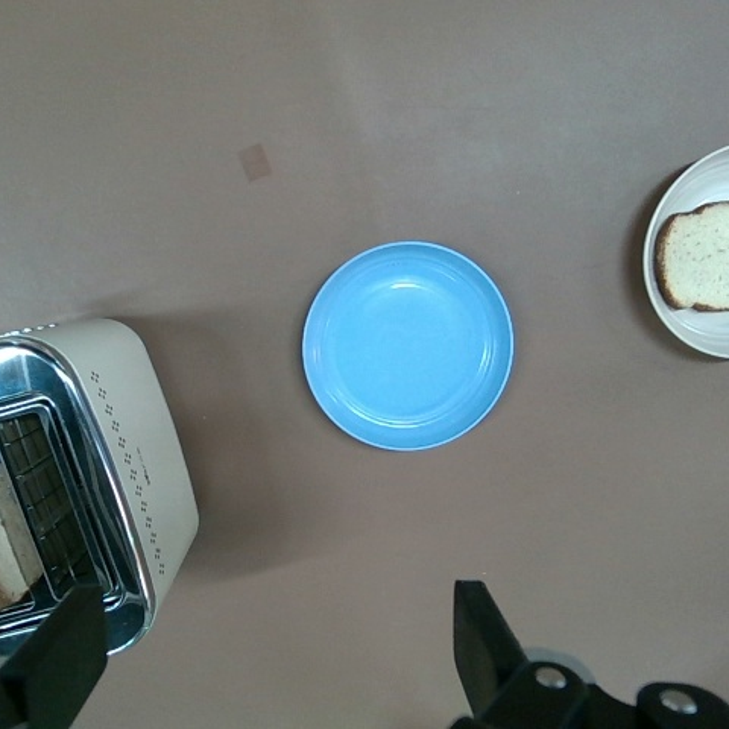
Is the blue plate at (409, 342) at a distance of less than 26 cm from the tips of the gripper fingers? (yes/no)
No.
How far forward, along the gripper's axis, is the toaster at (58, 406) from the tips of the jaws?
About 24.1 cm.
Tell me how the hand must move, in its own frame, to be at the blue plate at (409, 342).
9.5 cm to the right, 5.4 cm up, 40.9 cm forward.
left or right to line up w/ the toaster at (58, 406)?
Left.
